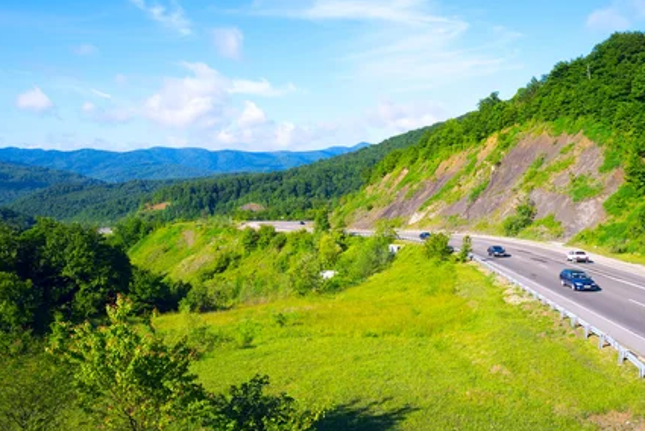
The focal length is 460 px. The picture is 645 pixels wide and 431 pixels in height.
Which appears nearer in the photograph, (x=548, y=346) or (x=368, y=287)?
(x=548, y=346)

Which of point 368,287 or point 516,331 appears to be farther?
point 368,287

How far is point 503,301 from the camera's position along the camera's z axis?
33.8 m

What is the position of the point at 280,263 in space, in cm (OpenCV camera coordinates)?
(-702, 803, 7861)

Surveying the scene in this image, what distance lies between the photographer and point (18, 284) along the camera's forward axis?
151 ft

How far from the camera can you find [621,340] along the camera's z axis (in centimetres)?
2281

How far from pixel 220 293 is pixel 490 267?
35.8 meters

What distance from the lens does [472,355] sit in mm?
26271

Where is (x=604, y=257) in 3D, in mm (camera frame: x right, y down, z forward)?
(29462, 4344, 46783)

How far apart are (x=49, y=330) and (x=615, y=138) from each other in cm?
7302

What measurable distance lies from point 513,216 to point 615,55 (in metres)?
35.7

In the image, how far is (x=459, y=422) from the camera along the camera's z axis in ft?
61.0

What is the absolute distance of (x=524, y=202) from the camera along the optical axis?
67917 mm

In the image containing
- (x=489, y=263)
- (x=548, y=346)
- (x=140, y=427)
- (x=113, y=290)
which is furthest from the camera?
(x=113, y=290)

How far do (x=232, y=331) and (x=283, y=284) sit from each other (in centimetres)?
2401

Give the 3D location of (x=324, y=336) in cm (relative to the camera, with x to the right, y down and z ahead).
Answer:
(20, 909, 3522)

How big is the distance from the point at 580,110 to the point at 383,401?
223ft

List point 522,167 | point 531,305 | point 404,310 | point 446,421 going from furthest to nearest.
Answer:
point 522,167, point 404,310, point 531,305, point 446,421

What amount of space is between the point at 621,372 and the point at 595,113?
202 feet

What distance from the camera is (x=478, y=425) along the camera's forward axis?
18.1m

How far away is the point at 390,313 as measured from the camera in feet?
126

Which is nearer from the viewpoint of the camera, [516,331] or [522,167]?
[516,331]

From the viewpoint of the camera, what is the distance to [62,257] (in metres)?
57.9
